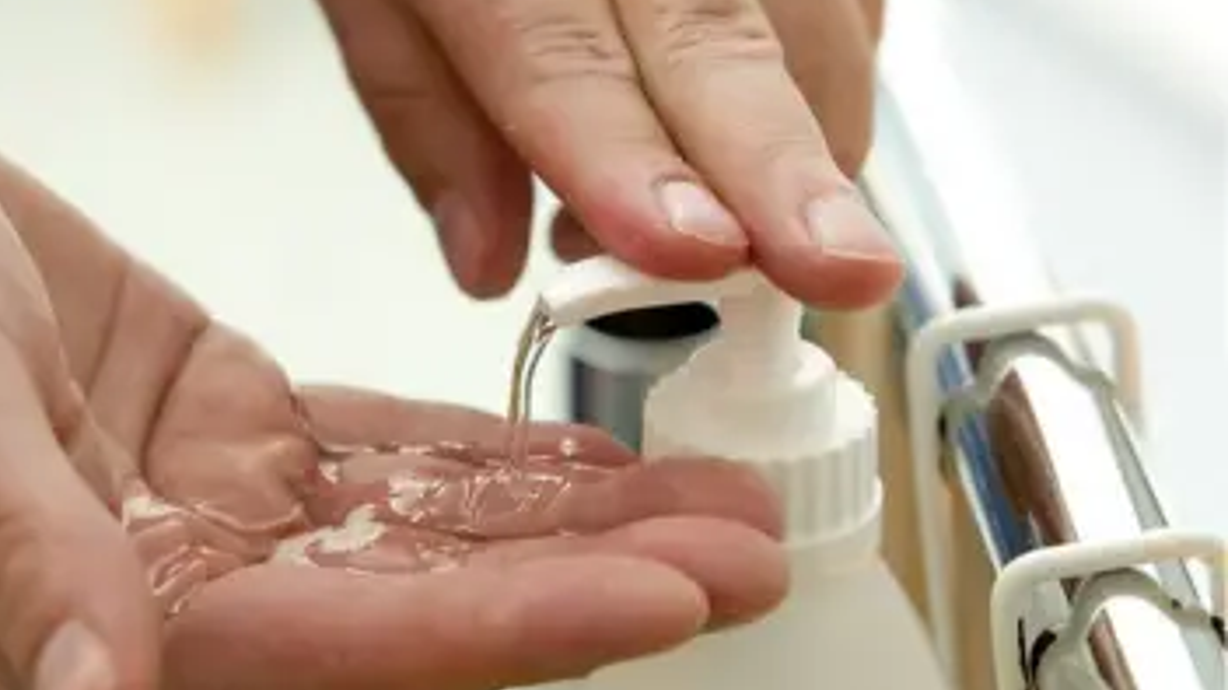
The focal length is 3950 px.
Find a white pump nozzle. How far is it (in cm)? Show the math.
Pixel: (746, 390)
Opposite edges: (586, 260), (876, 495)
Size in pixels = sqrt((876 - 586)^2 + (495 - 260)^2) = 373 px
True size ≈ 5.2 cm
Distance from the camera = focal length * true size / size in pixels = 3950 * 5.2 / 373 = 55.1 cm
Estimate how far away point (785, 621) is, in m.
0.548
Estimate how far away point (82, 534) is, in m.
0.505
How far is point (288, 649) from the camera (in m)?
0.541
